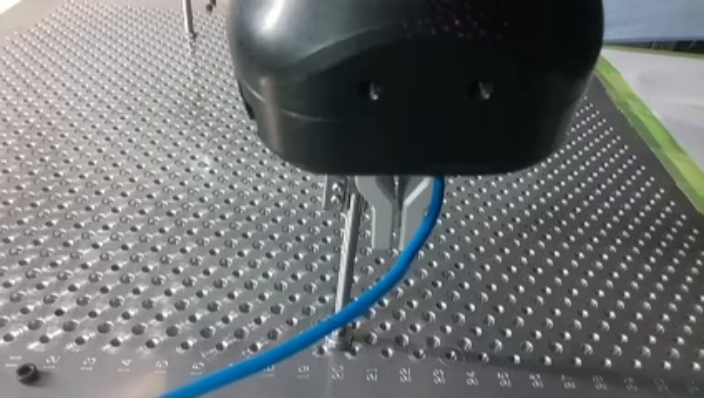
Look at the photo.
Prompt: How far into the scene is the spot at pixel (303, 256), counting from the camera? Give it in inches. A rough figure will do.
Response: The depth is 15 inches.

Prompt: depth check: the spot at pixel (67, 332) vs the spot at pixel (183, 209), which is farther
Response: The spot at pixel (183, 209), by depth.

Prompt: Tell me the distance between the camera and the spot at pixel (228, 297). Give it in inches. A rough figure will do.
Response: Roughly 13 inches from the viewpoint.

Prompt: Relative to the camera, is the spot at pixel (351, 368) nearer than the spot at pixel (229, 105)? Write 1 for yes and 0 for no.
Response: 1

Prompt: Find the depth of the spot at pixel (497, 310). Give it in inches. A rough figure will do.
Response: The spot at pixel (497, 310) sits about 14 inches away.

